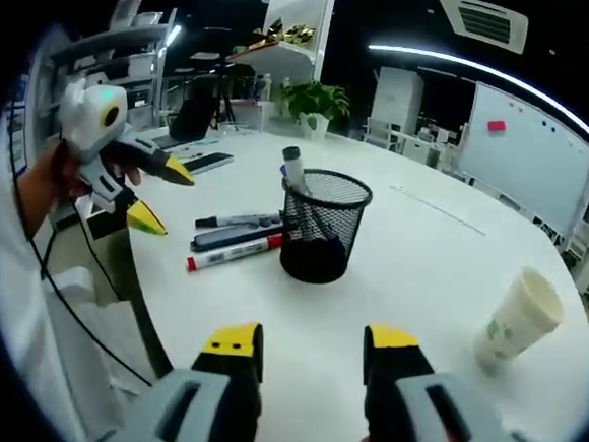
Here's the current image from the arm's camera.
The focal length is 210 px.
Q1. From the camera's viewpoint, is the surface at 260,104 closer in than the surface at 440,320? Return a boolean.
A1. false

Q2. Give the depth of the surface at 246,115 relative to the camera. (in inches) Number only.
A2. 44.3

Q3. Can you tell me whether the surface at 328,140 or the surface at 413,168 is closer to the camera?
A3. surface at 413,168

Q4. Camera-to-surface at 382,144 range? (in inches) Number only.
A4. 119.8

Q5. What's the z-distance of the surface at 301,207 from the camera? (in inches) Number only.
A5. 7.2

